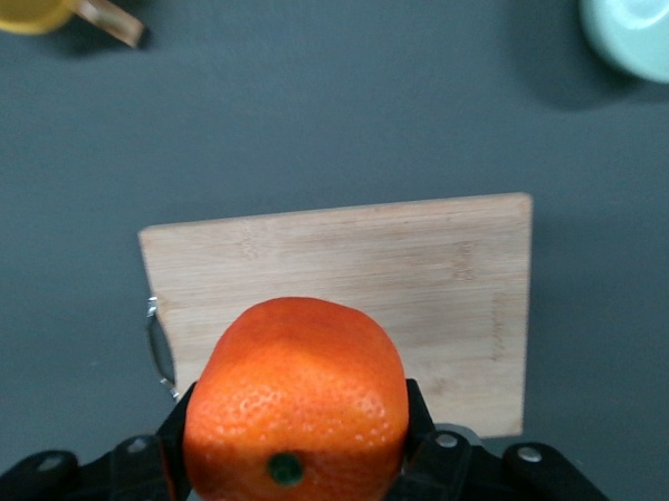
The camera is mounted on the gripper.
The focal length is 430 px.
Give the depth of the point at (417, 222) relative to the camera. Roughly 36.2 centimeters.
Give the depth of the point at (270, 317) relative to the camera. Roughly 13.2 centimeters.
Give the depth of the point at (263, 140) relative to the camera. Roughly 35.6 centimeters.
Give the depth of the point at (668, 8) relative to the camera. Roughly 31.7 centimeters.
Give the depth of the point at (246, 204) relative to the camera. Roughly 37.1 centimeters.
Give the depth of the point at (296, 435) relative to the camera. Roughly 10.8 centimeters.
